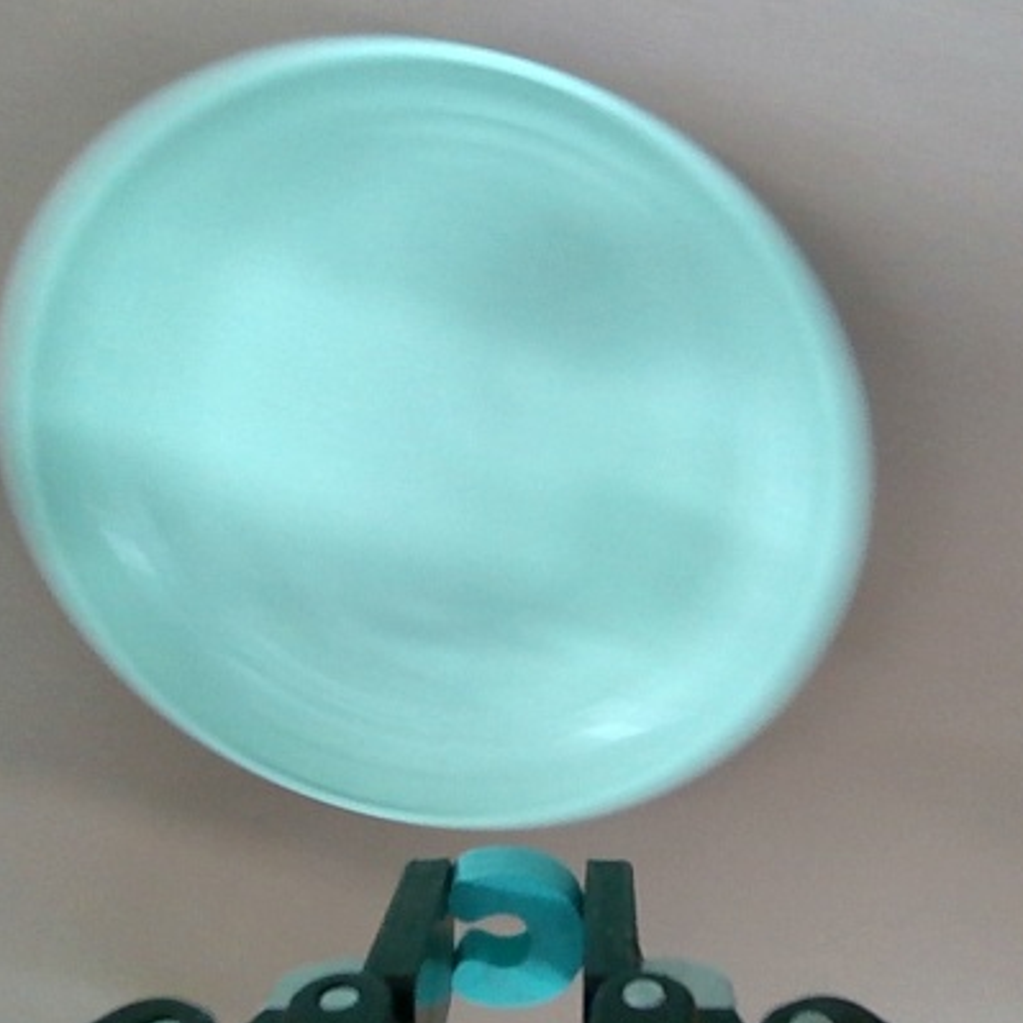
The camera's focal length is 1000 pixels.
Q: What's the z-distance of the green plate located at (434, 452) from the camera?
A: 0.25 m from the camera.
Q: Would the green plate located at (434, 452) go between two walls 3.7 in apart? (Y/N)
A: N
